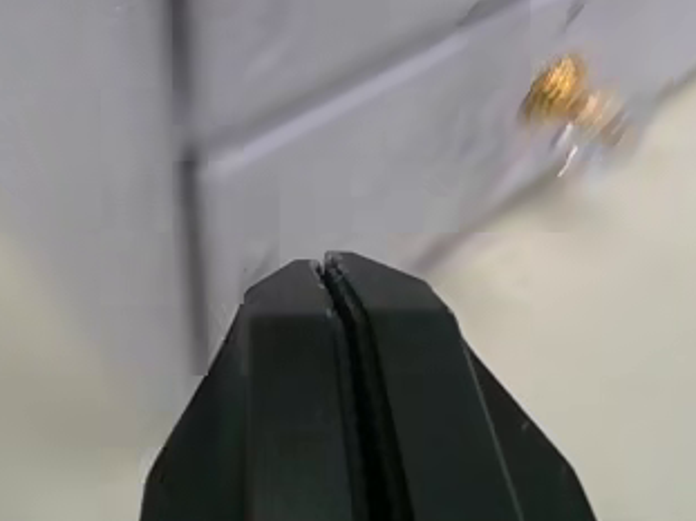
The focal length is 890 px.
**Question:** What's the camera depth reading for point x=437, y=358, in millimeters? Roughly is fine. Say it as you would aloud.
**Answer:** Seventy-four millimetres

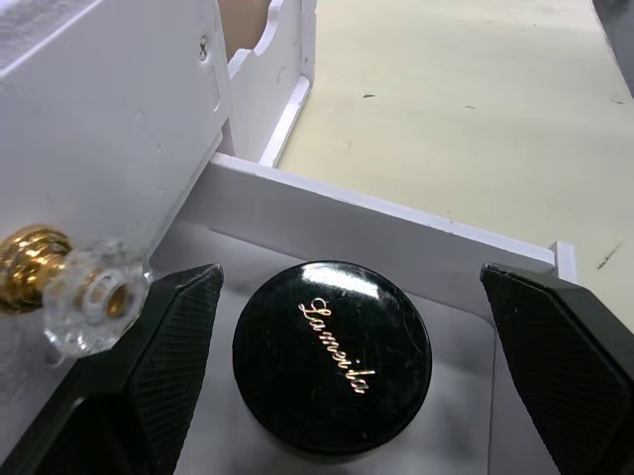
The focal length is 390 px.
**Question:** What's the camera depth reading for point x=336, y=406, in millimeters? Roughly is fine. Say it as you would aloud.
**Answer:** Seventy-five millimetres

